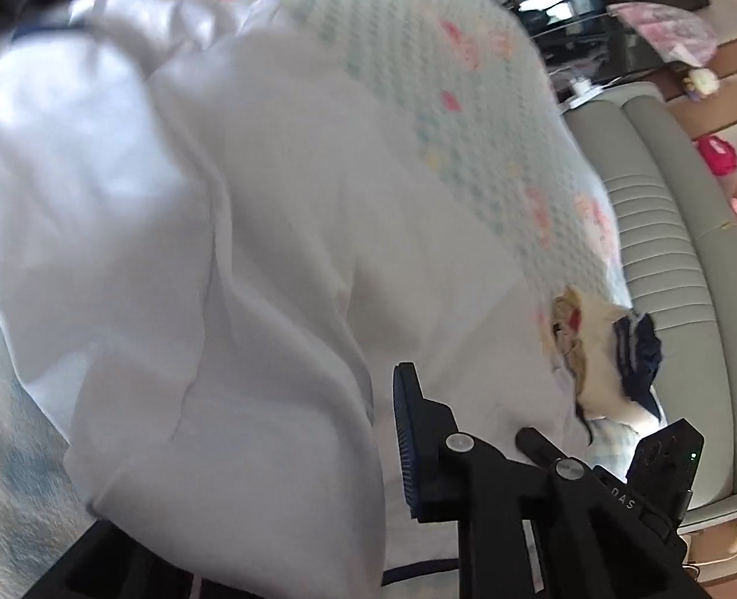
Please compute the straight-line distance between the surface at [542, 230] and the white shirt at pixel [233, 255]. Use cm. 53.0 cm.
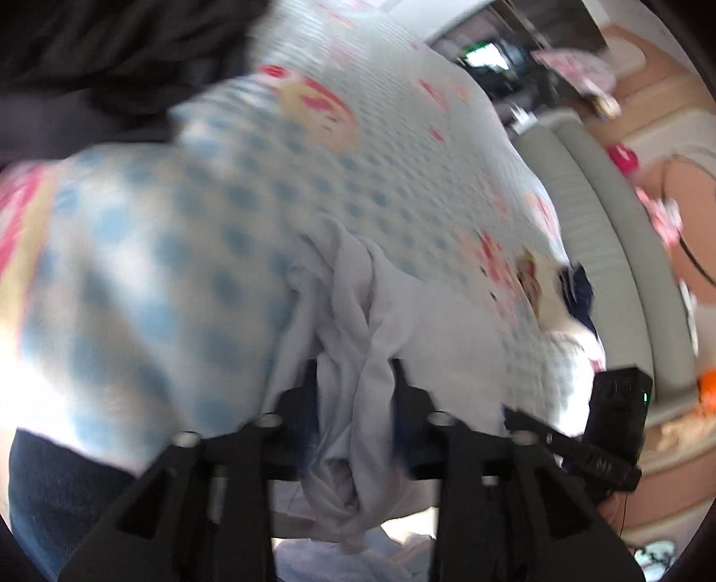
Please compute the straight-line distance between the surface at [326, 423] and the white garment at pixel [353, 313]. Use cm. 4.8 cm.
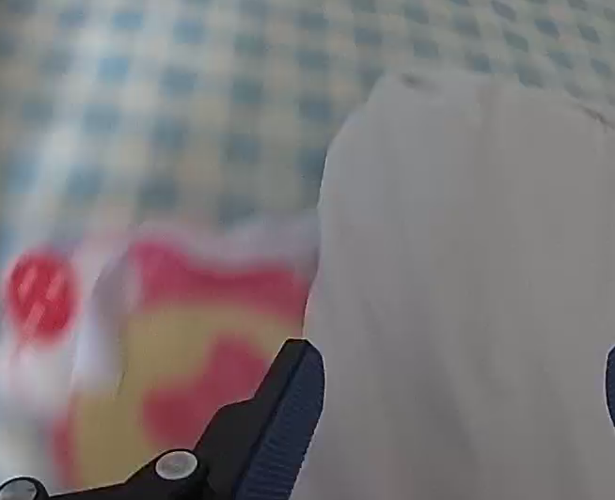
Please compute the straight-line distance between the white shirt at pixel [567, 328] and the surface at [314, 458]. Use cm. 11.0 cm.
